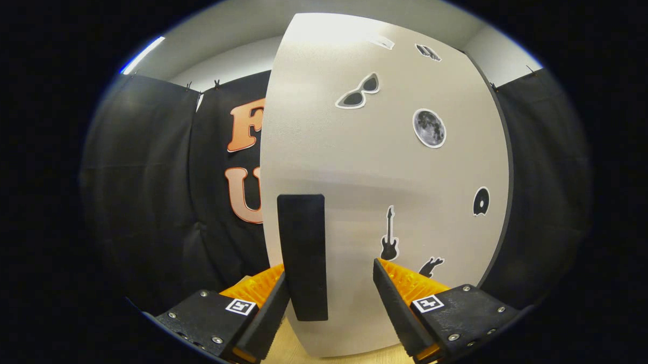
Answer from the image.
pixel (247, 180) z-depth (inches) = 28.5
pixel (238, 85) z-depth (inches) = 32.2
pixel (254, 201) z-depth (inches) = 28.1
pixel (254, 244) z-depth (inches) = 28.5
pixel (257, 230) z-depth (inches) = 28.2
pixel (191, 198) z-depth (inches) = 29.5
